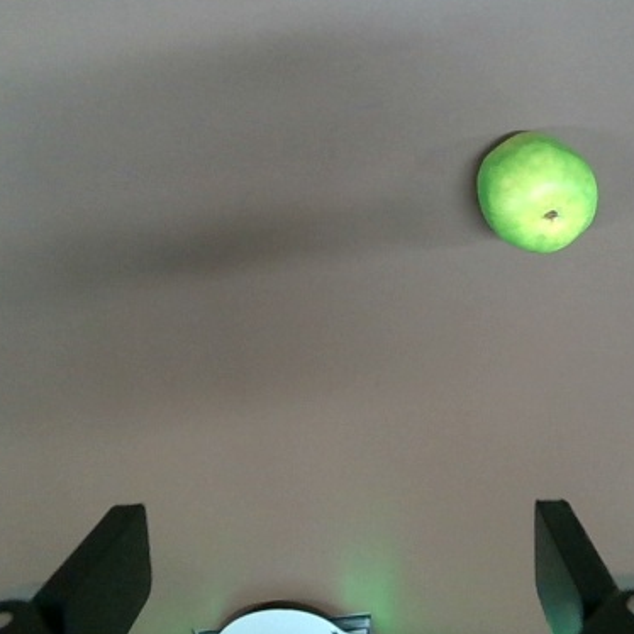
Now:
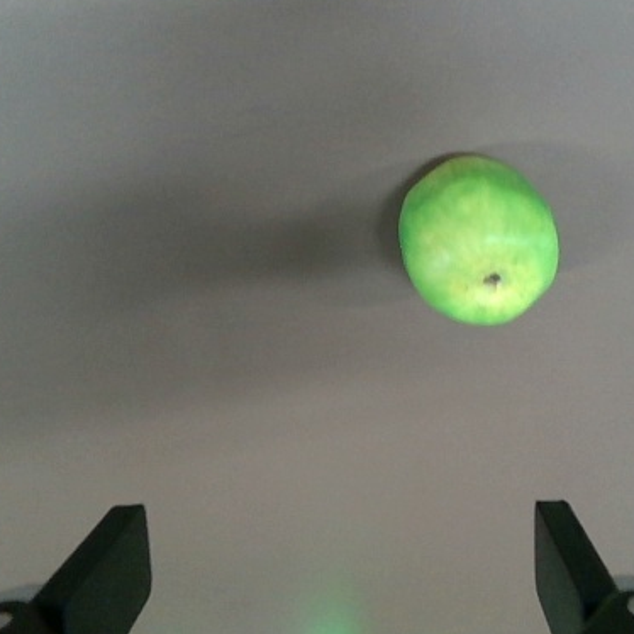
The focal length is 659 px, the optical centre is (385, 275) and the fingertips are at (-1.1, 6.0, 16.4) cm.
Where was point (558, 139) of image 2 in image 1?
[596, 125]
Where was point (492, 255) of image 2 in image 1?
[553, 195]
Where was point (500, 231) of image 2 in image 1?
[560, 178]
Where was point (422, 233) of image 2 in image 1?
[503, 178]
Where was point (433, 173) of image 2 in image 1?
[506, 142]
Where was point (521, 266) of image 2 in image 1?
[572, 206]
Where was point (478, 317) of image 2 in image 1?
[538, 244]
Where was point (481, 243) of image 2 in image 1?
[546, 186]
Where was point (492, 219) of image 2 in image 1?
[554, 170]
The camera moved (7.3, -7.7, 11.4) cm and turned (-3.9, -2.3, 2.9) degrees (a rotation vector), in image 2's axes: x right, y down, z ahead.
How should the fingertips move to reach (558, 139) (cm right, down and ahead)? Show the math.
In image 1: (596, 125)
Lens distortion: small
Corrected for the turn = (596, 125) rotated by (3.9, 2.3, -2.9) degrees = (621, 63)
Disparity in y = 63 - 139 = -76 px
Pixels from centre = 63 - 275 = -212 px
Depth = (focal length × move down - pixels from centre × move ahead) / disparity = (659 × (-7.7) - (-212) × 11.4) / (-76) = (-5074.3 - (-2416.8)) / (-76) = -2657.5 / (-76) = 35.0 cm
Right of the camera = (x - centre x) × depth / focal length = (558 - 385) × 35.0 / 659 = 9.2 cm
Down from the camera = (y - centre y) × depth / focal length = (139 - 275) × 35.0 / 659 = -7.2 cm
From the fingertips = (right, down, depth) - fingertips = (9.2, -7.2, 35.0) - (-1.1, 6.0, 16.4) = (10.3, -13.2, 18.6) cm
Between the fingers? no
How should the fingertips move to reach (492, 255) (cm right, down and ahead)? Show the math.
In image 1: (553, 195)
Lens distortion: small
Corrected for the turn = (553, 195) rotated by (3.9, 2.3, -2.9) degrees = (578, 139)
Disparity in y = 139 - 255 = -116 px
Pixels from centre = 139 - 275 = -136 px
Depth = (focal length × move down - pixels from centre × move ahead) / disparity = (659 × (-7.7) - (-136) × 11.4) / (-116) = (-5074.3 - (-1550.4)) / (-116) = -3523.9 / (-116) = 30.4 cm
Right of the camera = (x - centre x) × depth / focal length = (492 - 385) × 30.4 / 659 = 4.9 cm
Down from the camera = (y - centre y) × depth / focal length = (255 - 275) × 30.4 / 659 = -0.9 cm
From the fingertips = (right, down, depth) - fingertips = (4.9, -0.9, 30.4) - (-1.1, 6.0, 16.4) = (6.0, -6.9, 14.0) cm
Between the fingers? no
